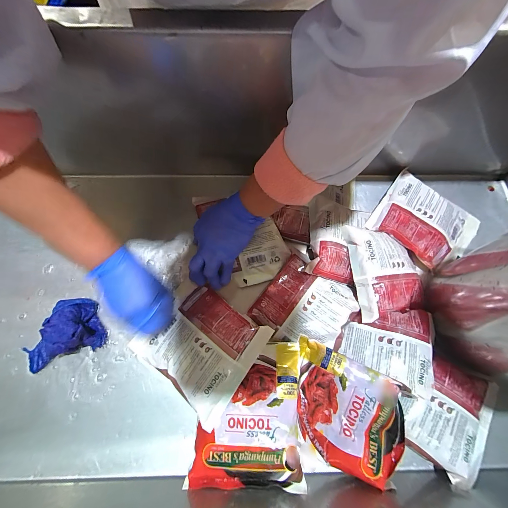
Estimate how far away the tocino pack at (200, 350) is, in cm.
34.1
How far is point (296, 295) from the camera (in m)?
0.340
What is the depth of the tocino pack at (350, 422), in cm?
30.7
